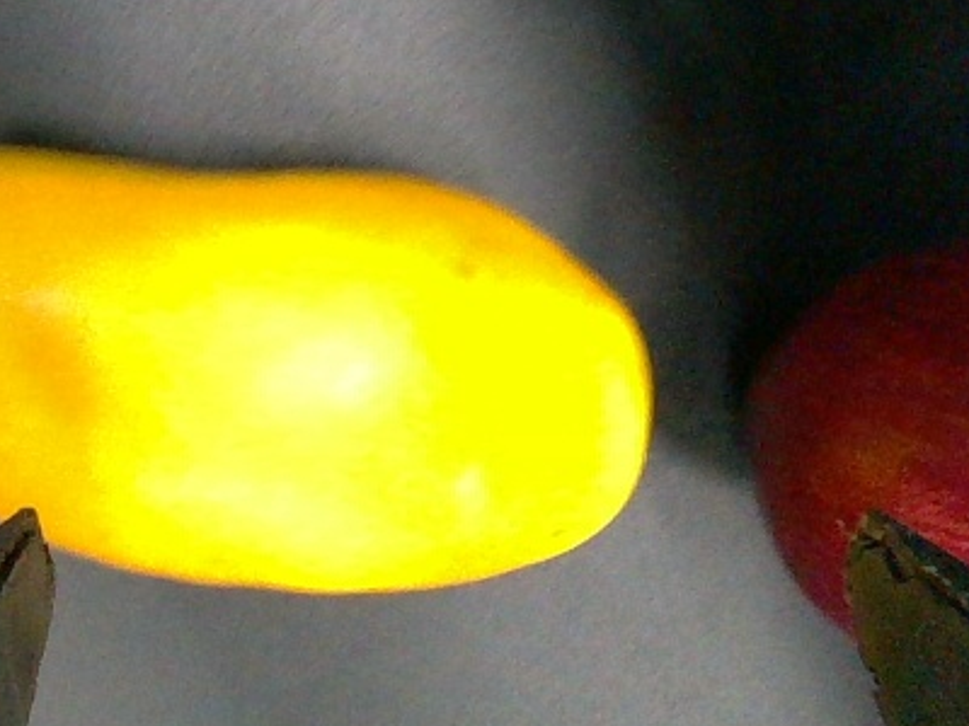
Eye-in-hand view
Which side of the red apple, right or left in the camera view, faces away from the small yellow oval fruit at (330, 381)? Right.
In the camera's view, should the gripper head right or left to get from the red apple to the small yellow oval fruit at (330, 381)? Left.
